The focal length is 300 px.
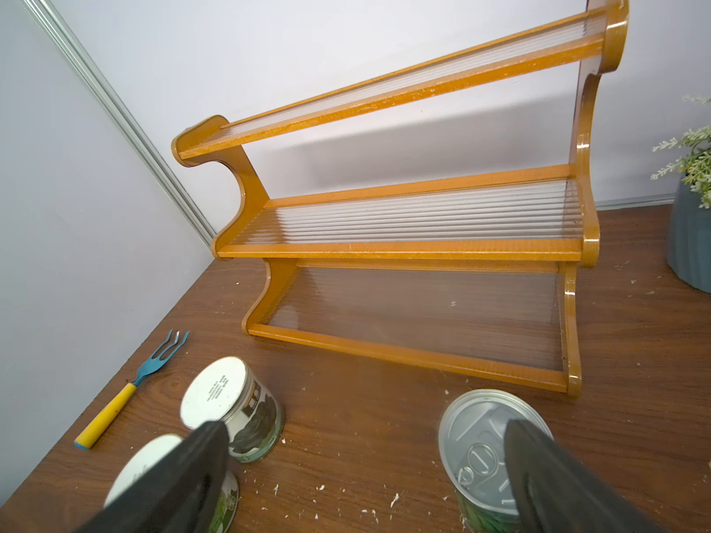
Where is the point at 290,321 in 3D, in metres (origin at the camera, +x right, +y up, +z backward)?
(-0.117, -0.093, -0.542)

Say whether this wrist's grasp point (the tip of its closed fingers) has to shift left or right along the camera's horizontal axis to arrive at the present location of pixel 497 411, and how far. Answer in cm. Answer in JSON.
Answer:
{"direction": "right", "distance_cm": 10.6}

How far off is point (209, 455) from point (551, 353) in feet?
1.291

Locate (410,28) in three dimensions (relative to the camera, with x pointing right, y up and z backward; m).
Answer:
(0.080, 0.324, -0.438)

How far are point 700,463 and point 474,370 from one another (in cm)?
18.7

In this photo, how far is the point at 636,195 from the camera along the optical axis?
47.8cm

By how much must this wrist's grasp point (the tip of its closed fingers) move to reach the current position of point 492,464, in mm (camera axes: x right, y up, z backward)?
(33, 7, 23)

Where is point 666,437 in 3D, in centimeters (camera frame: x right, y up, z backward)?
(28.4, -14.6, -27.3)

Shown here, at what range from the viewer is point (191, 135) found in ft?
1.386

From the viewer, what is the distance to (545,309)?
39.9cm

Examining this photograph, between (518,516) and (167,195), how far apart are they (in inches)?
36.65

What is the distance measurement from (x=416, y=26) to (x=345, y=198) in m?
0.249

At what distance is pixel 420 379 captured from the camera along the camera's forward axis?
0.391m

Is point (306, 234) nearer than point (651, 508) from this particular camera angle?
No

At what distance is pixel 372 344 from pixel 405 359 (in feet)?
0.183

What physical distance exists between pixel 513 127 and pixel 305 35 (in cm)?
36.1

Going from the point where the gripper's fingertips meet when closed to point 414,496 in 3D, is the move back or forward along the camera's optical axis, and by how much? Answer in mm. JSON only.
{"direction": "forward", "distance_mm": 209}

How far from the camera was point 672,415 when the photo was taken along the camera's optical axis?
284mm

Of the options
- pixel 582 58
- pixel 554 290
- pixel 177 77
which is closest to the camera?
pixel 582 58

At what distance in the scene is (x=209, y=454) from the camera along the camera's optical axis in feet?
0.240

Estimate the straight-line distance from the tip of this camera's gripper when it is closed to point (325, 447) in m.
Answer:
0.318

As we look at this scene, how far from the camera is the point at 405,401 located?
379 millimetres

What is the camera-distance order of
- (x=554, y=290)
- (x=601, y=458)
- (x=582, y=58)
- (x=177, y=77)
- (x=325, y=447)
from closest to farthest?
1. (x=582, y=58)
2. (x=601, y=458)
3. (x=325, y=447)
4. (x=554, y=290)
5. (x=177, y=77)

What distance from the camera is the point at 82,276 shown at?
62.1 centimetres

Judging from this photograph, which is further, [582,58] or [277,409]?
[277,409]

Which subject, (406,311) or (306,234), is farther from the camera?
(406,311)

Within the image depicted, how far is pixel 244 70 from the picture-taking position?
549 millimetres
